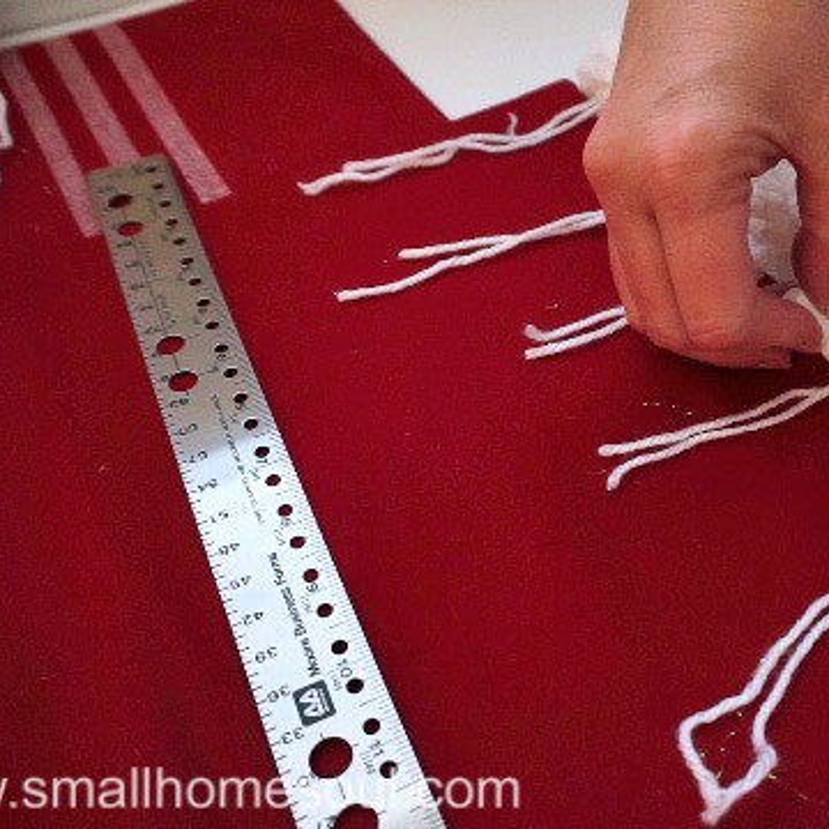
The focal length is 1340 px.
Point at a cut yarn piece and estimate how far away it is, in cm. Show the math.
Position in the image: (489, 141)
Endpoints: (307, 194), (611, 84)
Size in the image = √((611 − 307)² + (194 − 84)²) = 323 px
Physical size ≈ 15.3 cm
Distance from the camera = focal length × physical size / size in the image = 1340 × 15.3 / 323 = 63.5 cm
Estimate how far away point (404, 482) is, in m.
0.506
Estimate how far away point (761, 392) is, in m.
0.531
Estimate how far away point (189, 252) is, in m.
0.584
